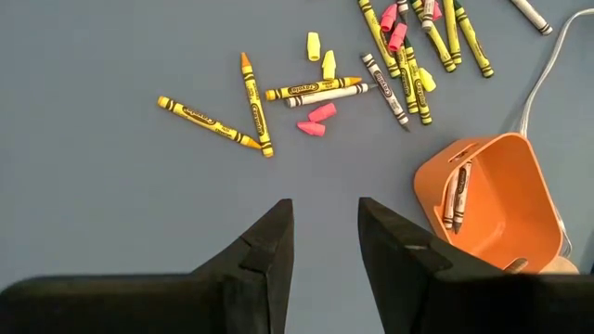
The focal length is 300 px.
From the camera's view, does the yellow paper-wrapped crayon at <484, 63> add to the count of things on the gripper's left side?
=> no
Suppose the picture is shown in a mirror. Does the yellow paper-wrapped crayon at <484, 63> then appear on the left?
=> yes
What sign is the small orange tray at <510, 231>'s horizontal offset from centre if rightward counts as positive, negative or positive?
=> positive
